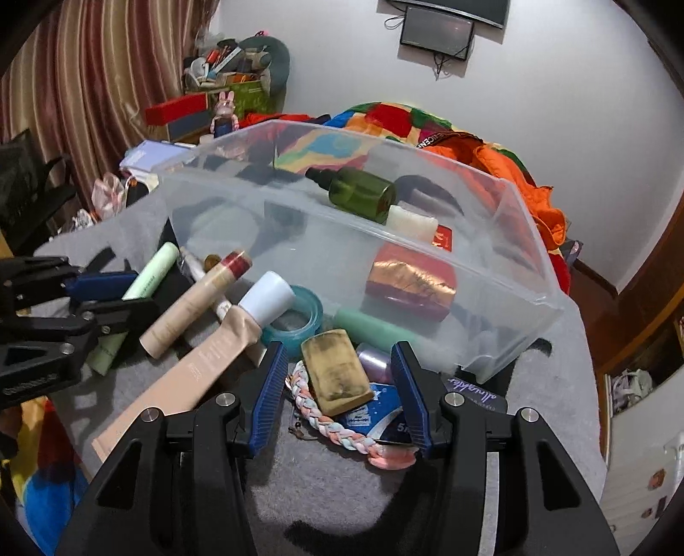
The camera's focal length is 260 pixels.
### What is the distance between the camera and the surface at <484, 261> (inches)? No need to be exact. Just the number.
8

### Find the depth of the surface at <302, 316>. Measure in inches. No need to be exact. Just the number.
6

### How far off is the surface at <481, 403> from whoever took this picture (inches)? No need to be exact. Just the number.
4

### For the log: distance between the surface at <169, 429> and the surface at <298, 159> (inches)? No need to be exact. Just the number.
11

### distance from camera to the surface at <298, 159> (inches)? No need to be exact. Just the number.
10

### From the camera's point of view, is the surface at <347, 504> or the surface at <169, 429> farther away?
surface at <347, 504>

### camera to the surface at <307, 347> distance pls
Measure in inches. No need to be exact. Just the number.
5

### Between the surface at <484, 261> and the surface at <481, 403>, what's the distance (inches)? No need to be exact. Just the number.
6

